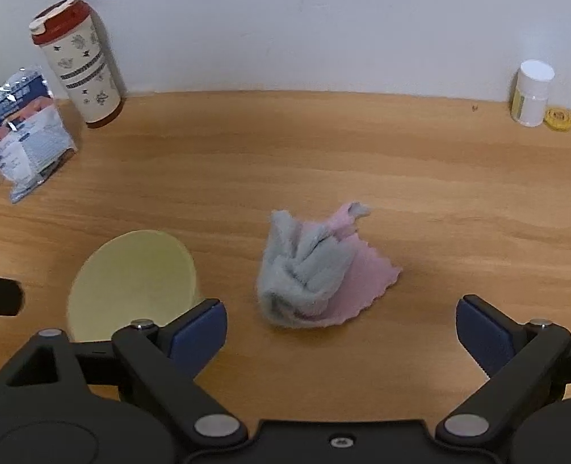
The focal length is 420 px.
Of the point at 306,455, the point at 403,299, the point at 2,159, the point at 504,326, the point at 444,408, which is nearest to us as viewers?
the point at 306,455

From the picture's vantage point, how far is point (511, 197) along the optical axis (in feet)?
1.136

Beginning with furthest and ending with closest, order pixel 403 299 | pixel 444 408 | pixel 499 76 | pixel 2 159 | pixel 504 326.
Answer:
pixel 2 159 → pixel 499 76 → pixel 403 299 → pixel 444 408 → pixel 504 326

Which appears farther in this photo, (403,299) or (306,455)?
(403,299)

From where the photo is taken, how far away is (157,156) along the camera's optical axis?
1.574 ft

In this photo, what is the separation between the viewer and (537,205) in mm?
335

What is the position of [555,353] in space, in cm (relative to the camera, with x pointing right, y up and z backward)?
(5.7, -2.7, -7.4)

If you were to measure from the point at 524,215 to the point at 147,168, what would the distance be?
0.406 meters

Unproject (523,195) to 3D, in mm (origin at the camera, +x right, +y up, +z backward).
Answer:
(220, 32, -344)

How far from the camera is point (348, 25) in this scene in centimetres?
40.4

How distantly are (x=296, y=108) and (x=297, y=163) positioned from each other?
9.3cm

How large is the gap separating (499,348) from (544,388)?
0.035m

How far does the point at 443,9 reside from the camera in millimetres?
354

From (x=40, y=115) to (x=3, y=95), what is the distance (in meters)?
0.067

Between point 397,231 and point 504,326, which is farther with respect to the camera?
point 397,231

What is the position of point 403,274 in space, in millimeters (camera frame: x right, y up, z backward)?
(95, -35, -329)

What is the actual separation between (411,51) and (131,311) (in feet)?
1.235

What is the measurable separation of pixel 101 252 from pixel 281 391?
182 millimetres

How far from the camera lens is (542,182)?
13.69 inches

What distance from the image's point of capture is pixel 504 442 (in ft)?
0.173

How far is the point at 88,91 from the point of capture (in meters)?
0.498

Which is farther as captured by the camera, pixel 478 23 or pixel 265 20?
pixel 265 20

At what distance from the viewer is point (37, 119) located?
18.78 inches
